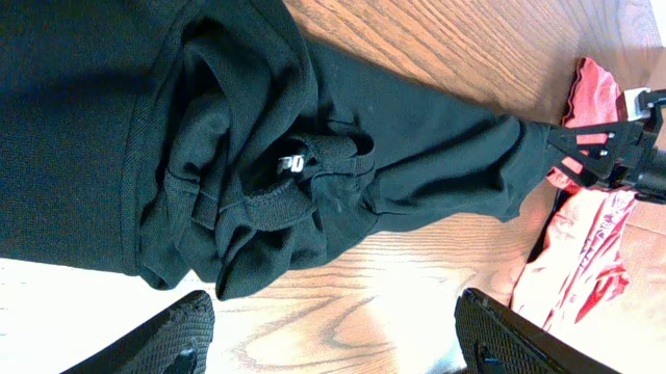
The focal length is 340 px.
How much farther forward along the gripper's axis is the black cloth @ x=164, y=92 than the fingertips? The black cloth @ x=164, y=92: 10.3 centimetres.
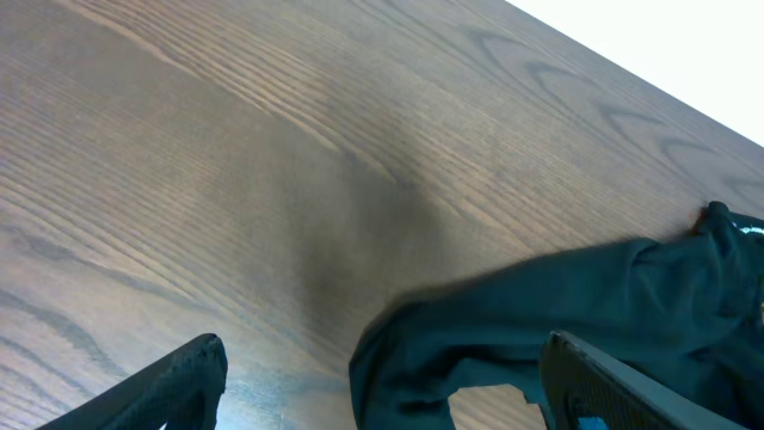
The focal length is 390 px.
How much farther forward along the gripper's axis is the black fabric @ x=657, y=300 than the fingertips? The black fabric @ x=657, y=300: 23.6 centimetres.
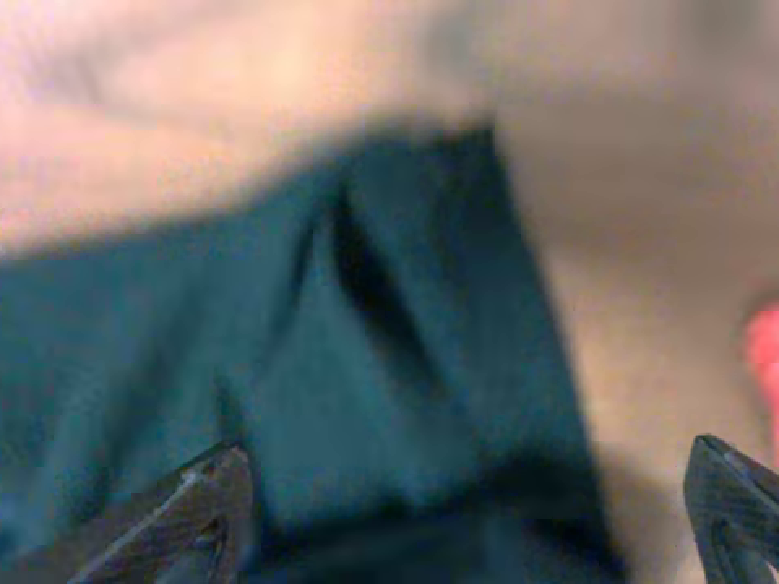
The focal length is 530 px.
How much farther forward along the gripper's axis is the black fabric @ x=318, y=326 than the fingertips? The black fabric @ x=318, y=326: 8.6 centimetres.
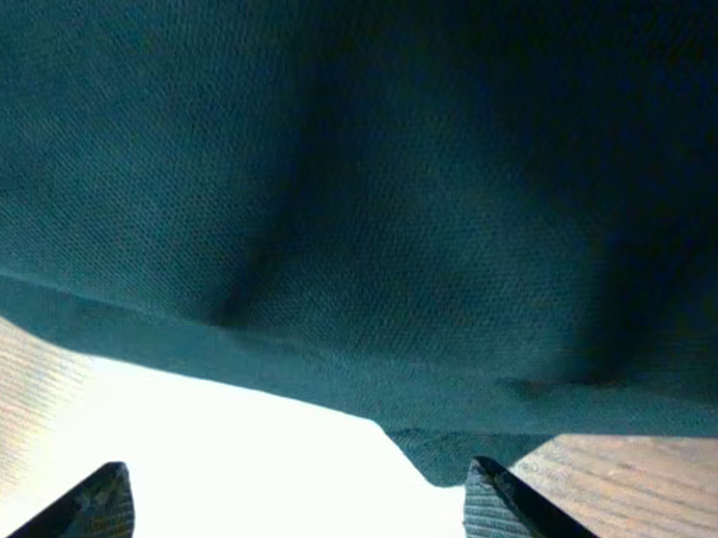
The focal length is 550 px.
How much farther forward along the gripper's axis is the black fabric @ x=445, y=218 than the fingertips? The black fabric @ x=445, y=218: 1.3 centimetres.
